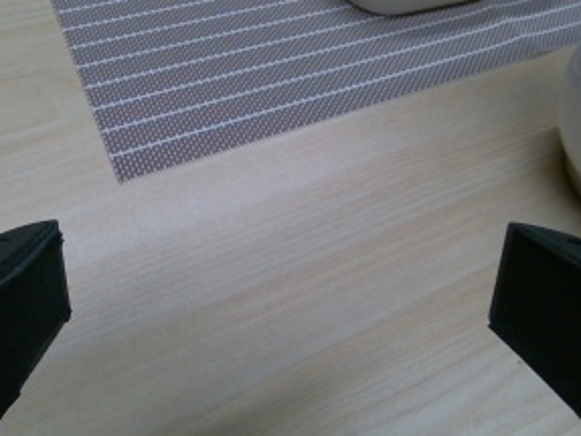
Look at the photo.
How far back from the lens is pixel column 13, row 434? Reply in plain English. The estimated depth of pixel column 13, row 434 from the camera is 4.6 in.
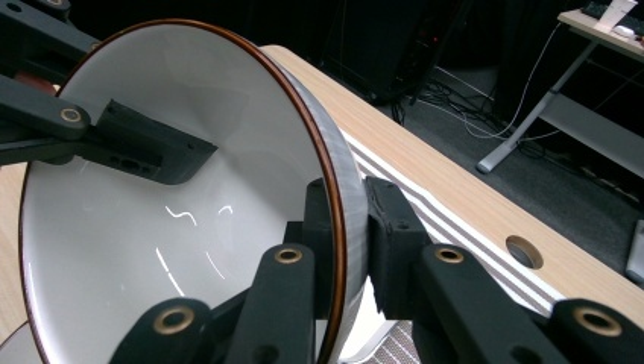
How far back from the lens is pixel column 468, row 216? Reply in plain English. The estimated depth of pixel column 468, row 216 from the camera is 17.2 in.
